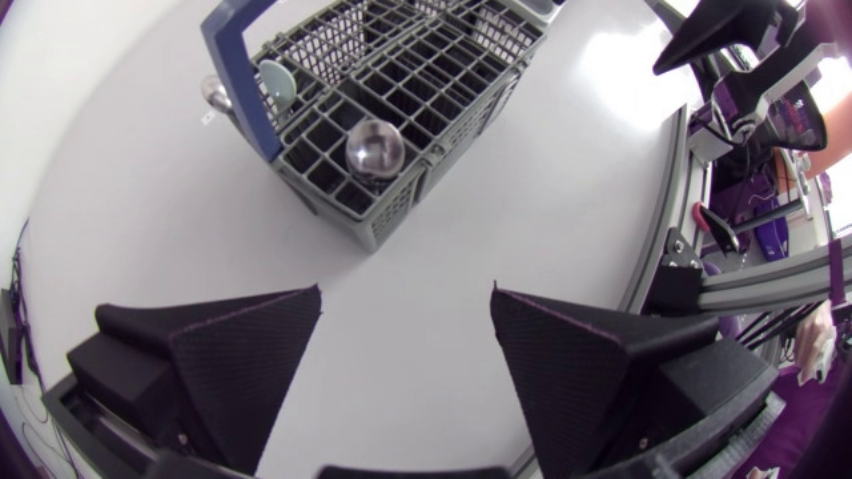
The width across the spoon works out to 3 centimetres.
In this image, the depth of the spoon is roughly 14 centimetres.
